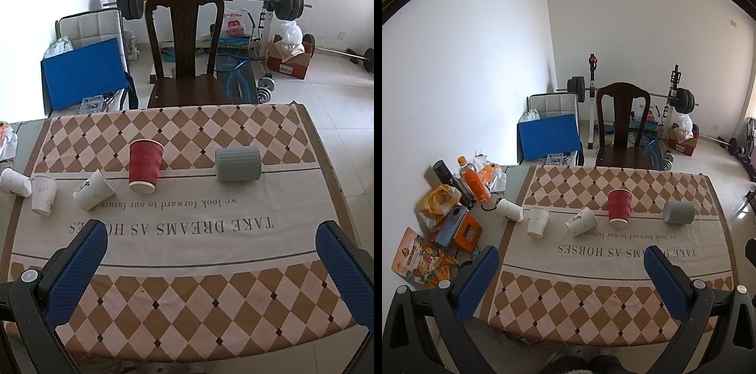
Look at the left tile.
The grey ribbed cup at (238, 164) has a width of 10.7 cm.
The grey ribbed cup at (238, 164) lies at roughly 57.5 cm from the camera.
